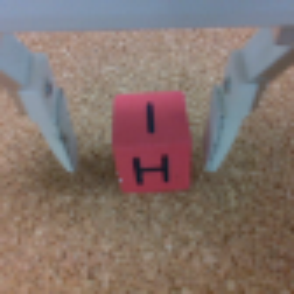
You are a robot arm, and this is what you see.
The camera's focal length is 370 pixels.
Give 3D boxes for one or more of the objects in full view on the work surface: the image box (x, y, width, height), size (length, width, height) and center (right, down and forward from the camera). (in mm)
red letter block: [112, 91, 80, 101], [37, 34, 39], [4, -1, 179] mm

